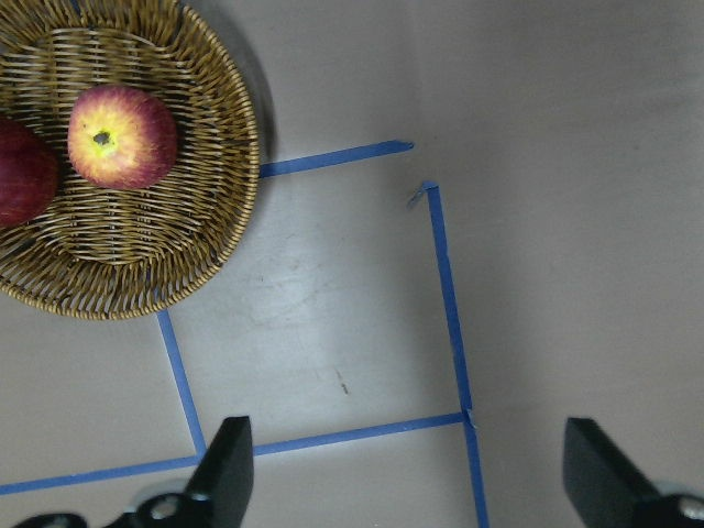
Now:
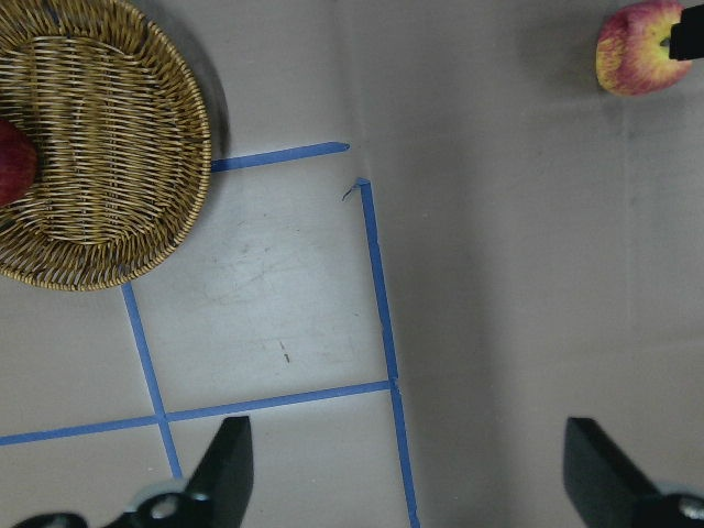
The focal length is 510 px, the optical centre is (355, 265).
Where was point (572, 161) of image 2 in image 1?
[674, 154]
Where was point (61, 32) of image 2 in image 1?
[82, 23]
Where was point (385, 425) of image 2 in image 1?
[456, 462]
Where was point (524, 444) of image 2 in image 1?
hidden
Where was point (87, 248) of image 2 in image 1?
[117, 268]
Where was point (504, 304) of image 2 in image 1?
[594, 321]
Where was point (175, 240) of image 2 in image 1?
[219, 258]
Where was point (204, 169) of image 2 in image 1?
[251, 176]
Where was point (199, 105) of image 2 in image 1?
[244, 101]
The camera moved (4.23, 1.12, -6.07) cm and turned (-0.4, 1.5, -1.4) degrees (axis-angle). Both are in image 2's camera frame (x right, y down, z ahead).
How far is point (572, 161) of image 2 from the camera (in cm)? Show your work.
Match in image 1: (674, 154)
Lens distortion: small
Without the rotation = (674, 154) rotated by (0.4, -1.5, 1.4) degrees = (659, 160)
Parallax in x = 659 - 572 = 87 px
Pixels from centre = 659 - 355 = 304 px
Depth = (focal length * move right - pixels from centre * move ahead) / parallax = (510 * 4.23 - 304 * (-6.07)) / 87 = (2157.3 - (-1845.28)) / 87 = 4002.58 / 87 = 46.0 cm
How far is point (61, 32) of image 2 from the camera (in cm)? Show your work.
Match in image 1: (82, 23)
Lens distortion: small
Without the rotation = (82, 23) rotated by (0.4, -1.5, 1.4) degrees = (70, 8)
Parallax in y = 8 - 32 = -24 px
Pixels from centre = 8 - 265 = -257 px
Depth = (focal length * move down - pixels from centre * move ahead) / parallax = (510 * 1.12 - (-257) * (-6.07)) / (-24) = (571.2 - 1559.99) / (-24) = -988.79 / (-24) = 41.2 cm
